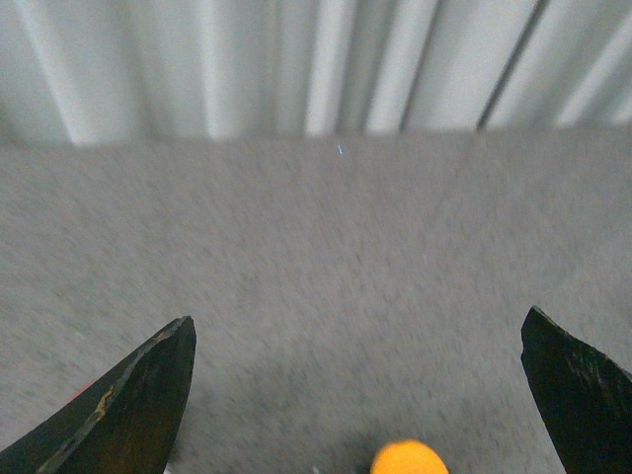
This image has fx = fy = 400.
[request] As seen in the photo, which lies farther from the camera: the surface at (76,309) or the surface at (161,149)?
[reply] the surface at (161,149)
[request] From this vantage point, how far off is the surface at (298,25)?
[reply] 16.0 in
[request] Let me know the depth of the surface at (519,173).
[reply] 19.0 in
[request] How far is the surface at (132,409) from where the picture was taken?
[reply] 2.8 in
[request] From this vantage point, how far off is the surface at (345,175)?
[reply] 17.2 in
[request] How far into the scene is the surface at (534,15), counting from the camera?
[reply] 16.8 in
